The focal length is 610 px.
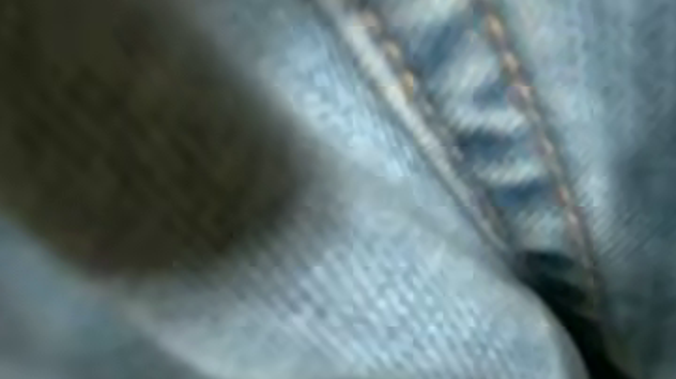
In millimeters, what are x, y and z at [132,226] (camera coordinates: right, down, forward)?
(-28, 5, 85)

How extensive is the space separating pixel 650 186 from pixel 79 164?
8.5cm

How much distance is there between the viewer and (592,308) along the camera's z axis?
3.89 inches

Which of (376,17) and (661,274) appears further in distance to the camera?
(661,274)

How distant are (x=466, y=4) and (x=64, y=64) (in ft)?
0.170

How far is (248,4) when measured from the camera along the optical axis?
76mm

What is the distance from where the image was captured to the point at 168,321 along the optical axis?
0.092m

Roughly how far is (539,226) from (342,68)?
0.040 meters

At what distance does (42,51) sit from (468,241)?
63 millimetres

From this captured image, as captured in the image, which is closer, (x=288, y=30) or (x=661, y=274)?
(x=288, y=30)

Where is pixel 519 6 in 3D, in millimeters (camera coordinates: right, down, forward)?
(25, -25, 83)

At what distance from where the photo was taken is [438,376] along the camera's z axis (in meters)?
0.094

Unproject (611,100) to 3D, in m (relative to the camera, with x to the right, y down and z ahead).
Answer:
(0.041, -0.013, 0.090)

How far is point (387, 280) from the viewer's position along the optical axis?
89mm

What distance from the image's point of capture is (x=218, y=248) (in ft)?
0.287

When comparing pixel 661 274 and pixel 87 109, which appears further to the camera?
pixel 661 274

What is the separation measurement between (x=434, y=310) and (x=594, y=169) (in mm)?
33

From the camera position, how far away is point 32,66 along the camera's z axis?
2.91 inches

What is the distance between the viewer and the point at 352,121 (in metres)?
0.085

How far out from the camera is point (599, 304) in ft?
0.325

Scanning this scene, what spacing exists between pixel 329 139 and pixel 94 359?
4.8 cm
